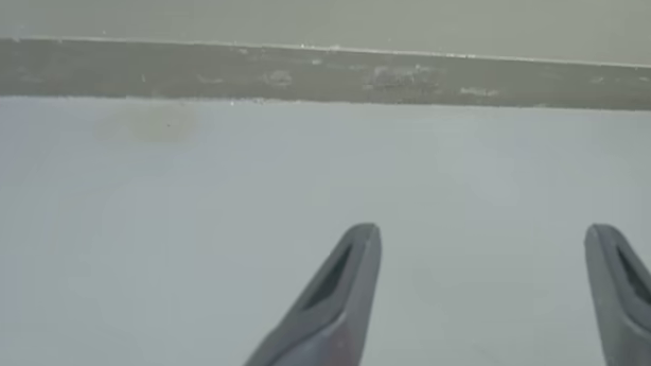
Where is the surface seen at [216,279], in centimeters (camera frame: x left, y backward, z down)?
(9.2, -49.2, 8.5)

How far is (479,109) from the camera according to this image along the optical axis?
60.1 centimetres

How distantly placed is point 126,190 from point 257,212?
0.123 meters

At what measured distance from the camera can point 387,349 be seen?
441 mm

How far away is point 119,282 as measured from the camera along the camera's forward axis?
0.495 metres

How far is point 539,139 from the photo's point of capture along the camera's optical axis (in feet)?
1.873

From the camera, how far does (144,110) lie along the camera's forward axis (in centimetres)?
61.3

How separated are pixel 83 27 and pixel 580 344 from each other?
562 millimetres

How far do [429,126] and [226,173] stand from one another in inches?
8.68

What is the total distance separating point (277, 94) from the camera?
0.605 m

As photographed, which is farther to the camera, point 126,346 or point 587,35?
point 587,35

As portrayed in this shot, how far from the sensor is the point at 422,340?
443 millimetres

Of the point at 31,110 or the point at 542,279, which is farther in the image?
the point at 31,110

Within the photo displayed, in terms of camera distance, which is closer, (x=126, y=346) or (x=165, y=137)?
(x=126, y=346)

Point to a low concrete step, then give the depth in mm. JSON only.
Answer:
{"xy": [316, 70], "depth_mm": 576}

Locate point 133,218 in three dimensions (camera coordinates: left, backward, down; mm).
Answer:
(171, -534, 33)

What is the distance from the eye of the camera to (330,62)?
569mm

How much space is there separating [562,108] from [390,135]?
0.219 meters
